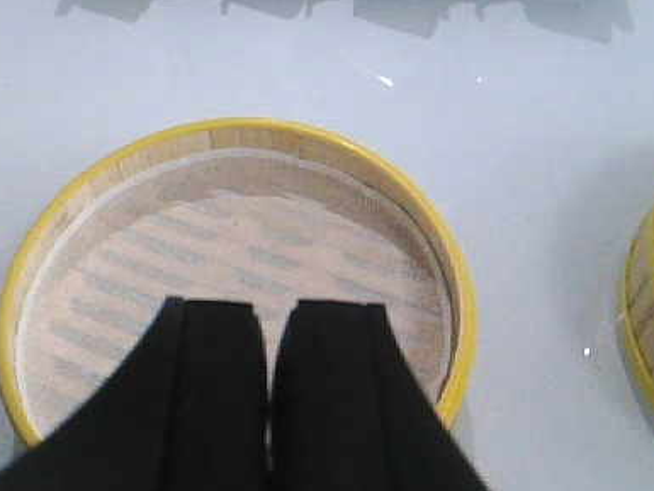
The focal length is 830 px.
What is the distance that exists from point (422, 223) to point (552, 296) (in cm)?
9.2

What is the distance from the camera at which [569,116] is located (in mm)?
536

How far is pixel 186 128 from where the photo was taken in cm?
44.9

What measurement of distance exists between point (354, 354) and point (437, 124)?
0.443 m

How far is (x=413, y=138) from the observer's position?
1.726 ft

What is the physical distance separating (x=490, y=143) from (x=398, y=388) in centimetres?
44.4

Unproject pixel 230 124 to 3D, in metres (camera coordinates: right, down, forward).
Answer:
(-0.053, -0.066, 0.451)

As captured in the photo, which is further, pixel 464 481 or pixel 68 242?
pixel 68 242

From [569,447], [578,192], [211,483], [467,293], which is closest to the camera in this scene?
[211,483]

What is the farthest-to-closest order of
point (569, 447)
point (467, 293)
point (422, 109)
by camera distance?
point (422, 109)
point (569, 447)
point (467, 293)

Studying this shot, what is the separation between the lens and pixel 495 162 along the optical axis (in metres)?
0.516

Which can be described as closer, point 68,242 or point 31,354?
point 31,354

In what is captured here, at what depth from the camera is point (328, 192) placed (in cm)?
46.4

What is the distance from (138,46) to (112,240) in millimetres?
182

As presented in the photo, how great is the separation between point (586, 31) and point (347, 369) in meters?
0.536

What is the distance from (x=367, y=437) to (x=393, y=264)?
0.354 m

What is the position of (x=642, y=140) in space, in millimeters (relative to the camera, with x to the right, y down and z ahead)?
(194, -65, 525)

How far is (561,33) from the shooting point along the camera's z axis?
57.9 centimetres

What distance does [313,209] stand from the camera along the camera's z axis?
46.2cm

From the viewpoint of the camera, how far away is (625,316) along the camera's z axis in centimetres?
44.2

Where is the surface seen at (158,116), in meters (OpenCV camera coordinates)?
(-0.110, -0.084, 0.535)

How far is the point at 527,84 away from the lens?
55.1cm
